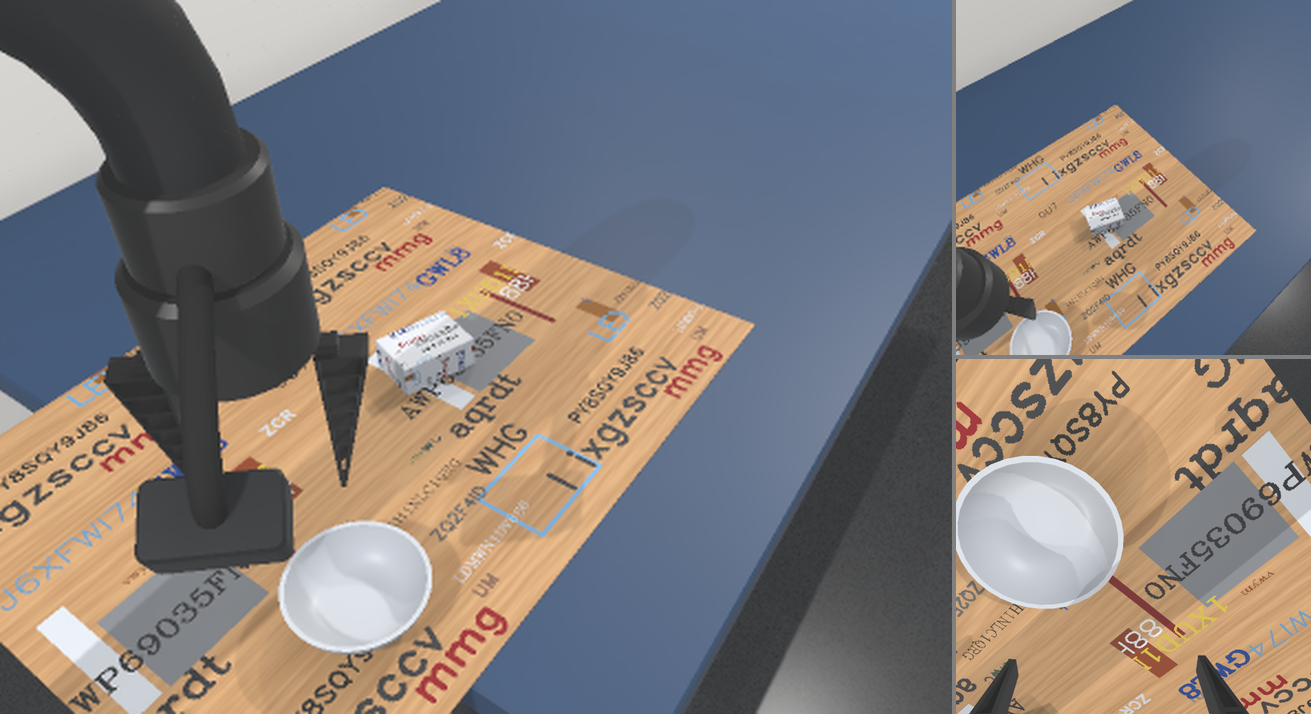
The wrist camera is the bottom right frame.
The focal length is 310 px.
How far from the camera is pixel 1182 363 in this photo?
16.1 cm

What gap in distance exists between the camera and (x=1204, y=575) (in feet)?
0.72

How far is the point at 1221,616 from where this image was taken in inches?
9.27

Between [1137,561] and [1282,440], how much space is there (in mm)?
112

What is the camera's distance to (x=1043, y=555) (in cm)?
19.7

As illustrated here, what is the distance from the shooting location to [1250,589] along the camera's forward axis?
227 mm

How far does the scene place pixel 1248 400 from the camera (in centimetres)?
17.2

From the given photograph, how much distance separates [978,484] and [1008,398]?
4.8 cm

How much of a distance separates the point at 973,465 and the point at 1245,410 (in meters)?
0.15

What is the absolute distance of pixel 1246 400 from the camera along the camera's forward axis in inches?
6.77

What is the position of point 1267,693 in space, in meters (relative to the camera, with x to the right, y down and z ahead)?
(0.114, 0.135, 0.277)

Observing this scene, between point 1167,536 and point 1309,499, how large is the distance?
8.9cm

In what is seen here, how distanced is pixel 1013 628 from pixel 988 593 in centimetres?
3.4

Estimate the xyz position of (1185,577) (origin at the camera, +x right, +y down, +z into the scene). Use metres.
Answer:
(0.035, 0.028, 0.218)

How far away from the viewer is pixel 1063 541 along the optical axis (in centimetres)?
19.4

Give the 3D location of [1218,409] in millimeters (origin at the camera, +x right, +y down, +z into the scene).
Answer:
(45, -68, 173)

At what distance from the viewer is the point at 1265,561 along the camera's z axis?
0.22 meters
